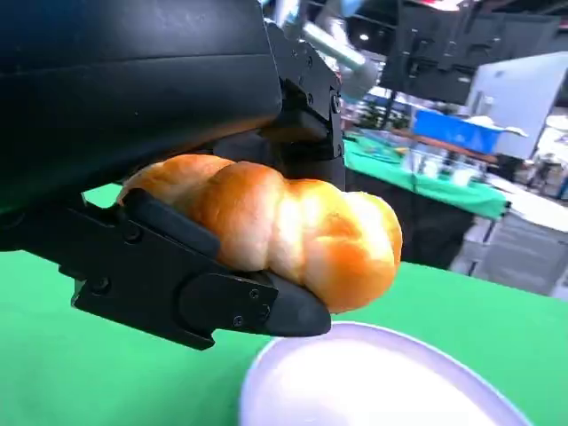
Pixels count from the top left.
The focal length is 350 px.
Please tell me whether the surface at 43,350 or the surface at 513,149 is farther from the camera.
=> The surface at 513,149 is the farther one.
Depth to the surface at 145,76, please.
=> It's about 0.063 m away.
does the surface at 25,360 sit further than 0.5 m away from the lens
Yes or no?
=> no
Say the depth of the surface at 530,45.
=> Approximately 2.113 m.
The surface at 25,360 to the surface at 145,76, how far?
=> Estimated: 0.237 m.
